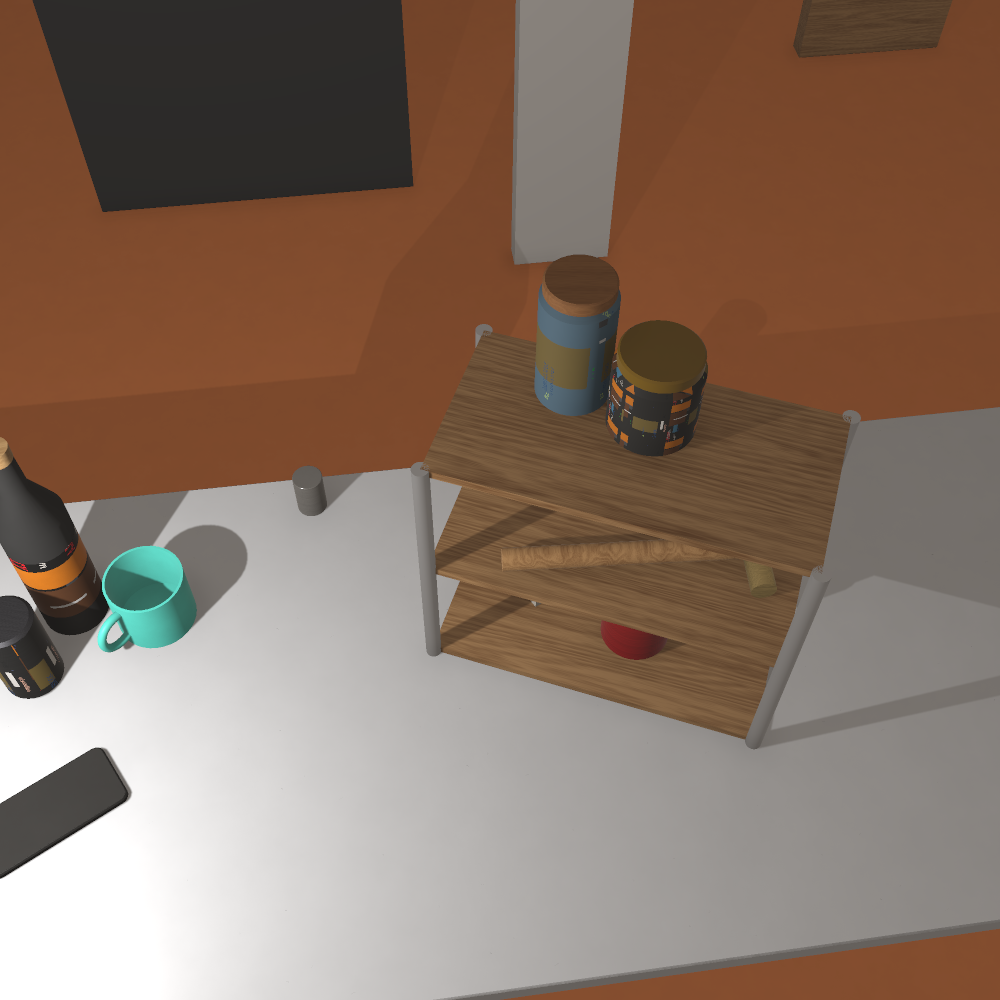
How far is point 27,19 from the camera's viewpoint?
12.181 feet

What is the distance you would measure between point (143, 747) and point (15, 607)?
0.674ft

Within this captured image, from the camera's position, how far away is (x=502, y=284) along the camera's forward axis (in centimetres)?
301.7

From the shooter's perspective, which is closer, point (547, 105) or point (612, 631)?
point (612, 631)

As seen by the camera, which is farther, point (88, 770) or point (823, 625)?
point (823, 625)

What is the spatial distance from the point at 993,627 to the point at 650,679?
42.1 centimetres

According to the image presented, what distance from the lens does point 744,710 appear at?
1.333 meters

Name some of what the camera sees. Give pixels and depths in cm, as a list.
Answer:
- cylinder [309,490]: 145.8 cm
- can [26,651]: 127.6 cm

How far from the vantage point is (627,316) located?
2951mm

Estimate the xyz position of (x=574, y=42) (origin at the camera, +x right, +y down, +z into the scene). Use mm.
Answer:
(161, -988, 2567)

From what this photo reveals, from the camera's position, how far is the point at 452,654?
4.533 feet

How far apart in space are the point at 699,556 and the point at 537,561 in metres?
0.169

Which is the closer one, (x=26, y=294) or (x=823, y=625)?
(x=823, y=625)

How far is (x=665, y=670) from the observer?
1.363m

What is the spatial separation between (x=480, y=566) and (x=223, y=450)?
61.95 inches

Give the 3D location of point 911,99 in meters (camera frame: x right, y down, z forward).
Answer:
(1.209, -1.177, 3.495)

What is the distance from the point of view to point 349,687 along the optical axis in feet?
4.454

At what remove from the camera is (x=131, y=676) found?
136.4cm
